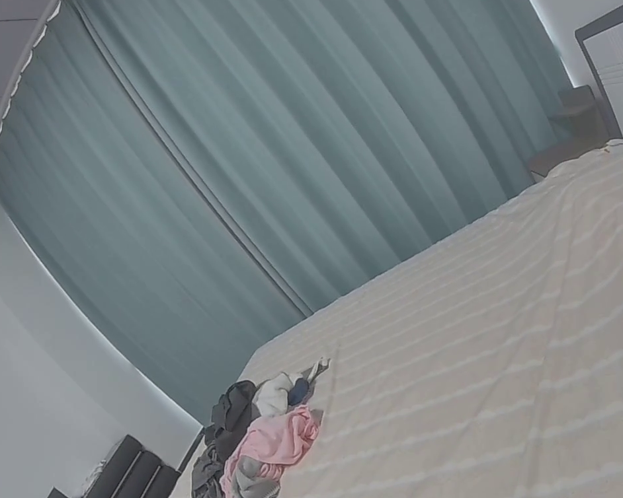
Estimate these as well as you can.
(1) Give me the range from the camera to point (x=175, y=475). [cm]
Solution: About 226.8 centimeters from the camera.
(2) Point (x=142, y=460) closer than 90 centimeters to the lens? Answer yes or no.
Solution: No.
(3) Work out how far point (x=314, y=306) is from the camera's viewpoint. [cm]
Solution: Close to 198.3 centimeters.
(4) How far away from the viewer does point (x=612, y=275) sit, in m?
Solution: Depth: 0.418 meters.
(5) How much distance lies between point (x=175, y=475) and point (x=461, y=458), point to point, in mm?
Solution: About 2658 millimeters apart.
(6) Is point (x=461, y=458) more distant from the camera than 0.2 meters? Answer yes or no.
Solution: Yes.
